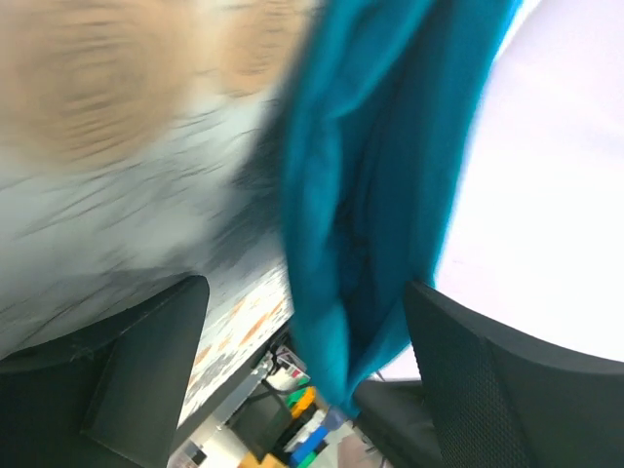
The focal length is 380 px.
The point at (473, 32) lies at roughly 0.110 metres from the camera.
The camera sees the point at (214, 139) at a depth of 0.099 metres.
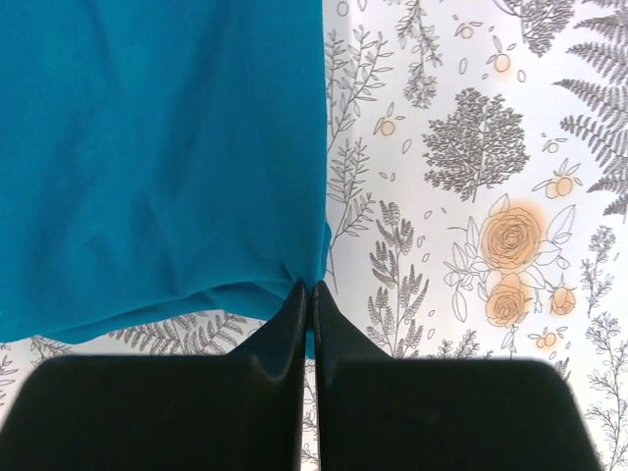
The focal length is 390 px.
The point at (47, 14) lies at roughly 0.162 metres from the camera.
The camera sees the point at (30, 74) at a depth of 0.164 metres.
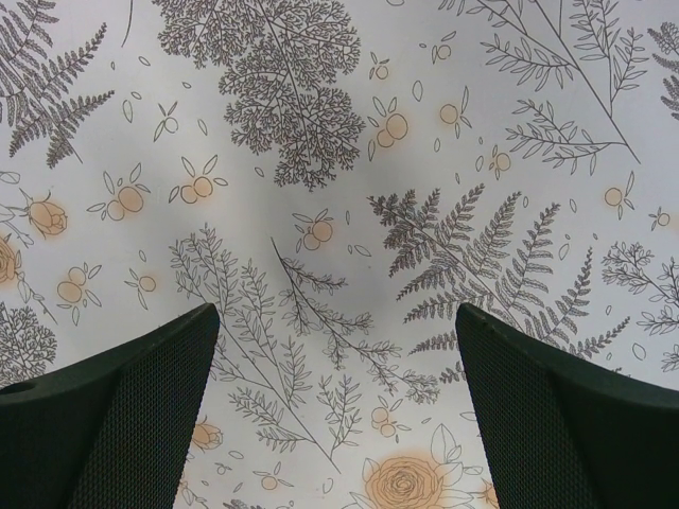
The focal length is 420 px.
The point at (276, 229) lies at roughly 0.203 metres from the camera.
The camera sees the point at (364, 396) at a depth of 0.223 metres.
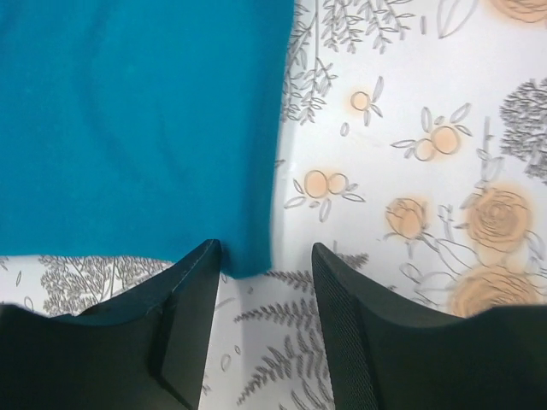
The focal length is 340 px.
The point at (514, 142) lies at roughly 0.146 metres from the camera.
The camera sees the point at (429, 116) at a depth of 0.150 metres.
